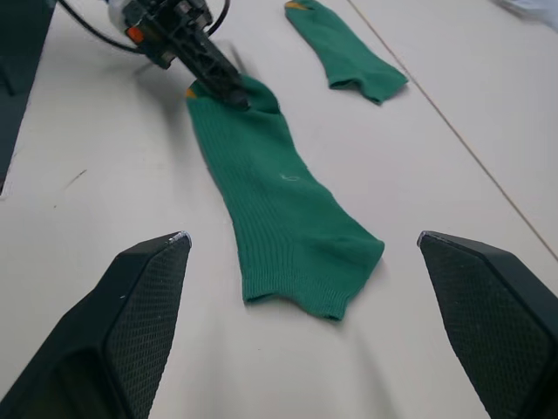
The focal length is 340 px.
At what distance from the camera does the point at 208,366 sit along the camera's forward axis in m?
0.174

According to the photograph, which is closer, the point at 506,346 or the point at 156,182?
the point at 506,346

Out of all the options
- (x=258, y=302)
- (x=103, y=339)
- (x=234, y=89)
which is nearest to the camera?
(x=103, y=339)

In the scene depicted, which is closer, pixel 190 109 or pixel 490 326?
pixel 490 326

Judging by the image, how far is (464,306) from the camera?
0.263 feet

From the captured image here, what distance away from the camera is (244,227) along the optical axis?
0.224 meters

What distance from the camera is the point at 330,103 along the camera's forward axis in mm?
339

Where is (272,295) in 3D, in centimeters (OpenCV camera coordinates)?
(-0.4, 5.2, 20.4)

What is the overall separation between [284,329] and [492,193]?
231mm

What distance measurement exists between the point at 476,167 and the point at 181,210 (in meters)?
0.271

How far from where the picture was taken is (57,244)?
20.4 centimetres

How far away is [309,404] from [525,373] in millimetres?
135

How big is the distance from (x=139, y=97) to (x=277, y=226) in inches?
6.92

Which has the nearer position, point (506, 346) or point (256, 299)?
point (506, 346)

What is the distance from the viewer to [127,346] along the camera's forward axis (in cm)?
6.2

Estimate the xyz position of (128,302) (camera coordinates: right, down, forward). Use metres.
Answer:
(-0.028, 0.018, 0.063)

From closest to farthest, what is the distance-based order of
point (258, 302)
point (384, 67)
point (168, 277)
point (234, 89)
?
point (168, 277) < point (258, 302) < point (234, 89) < point (384, 67)

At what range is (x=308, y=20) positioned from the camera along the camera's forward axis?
43.8 cm

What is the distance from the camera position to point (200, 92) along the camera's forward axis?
11.38 inches

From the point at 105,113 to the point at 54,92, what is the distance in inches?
1.99

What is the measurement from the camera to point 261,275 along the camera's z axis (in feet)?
0.668

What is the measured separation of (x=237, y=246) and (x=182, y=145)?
103mm

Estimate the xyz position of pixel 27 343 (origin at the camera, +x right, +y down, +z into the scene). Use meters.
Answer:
(-0.127, 0.068, 0.170)
